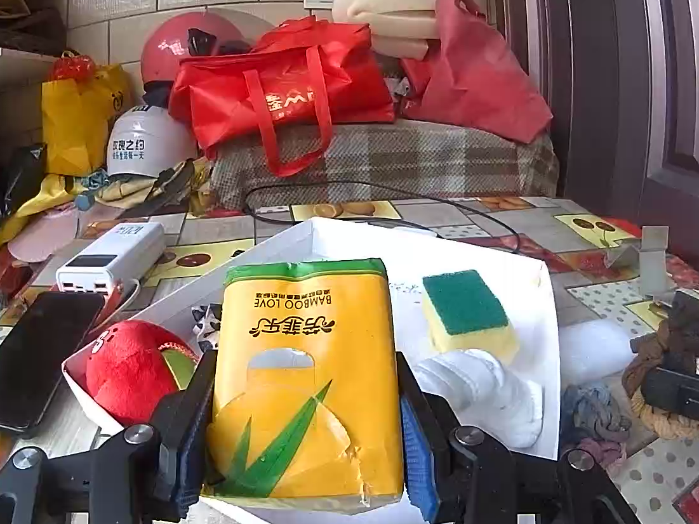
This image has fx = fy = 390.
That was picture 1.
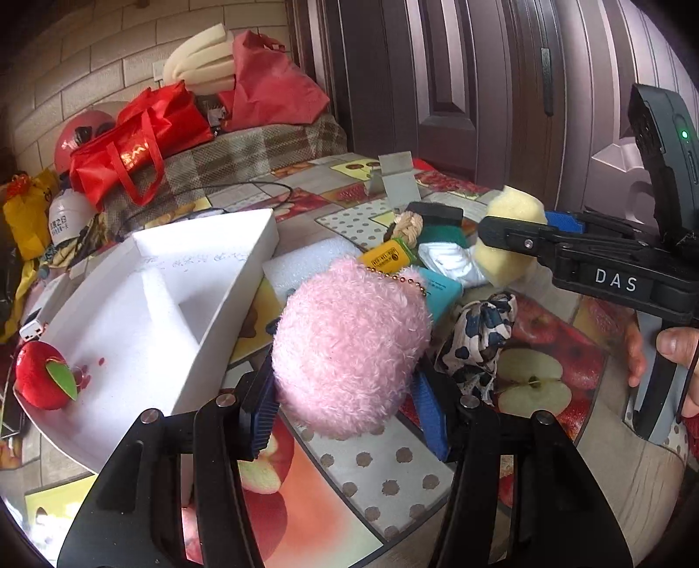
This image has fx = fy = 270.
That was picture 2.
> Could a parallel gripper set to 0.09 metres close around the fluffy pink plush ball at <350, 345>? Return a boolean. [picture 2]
True
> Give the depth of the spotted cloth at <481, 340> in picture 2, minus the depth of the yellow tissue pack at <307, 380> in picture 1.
0.027 metres
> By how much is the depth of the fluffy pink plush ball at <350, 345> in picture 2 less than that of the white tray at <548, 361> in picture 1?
0.115 metres
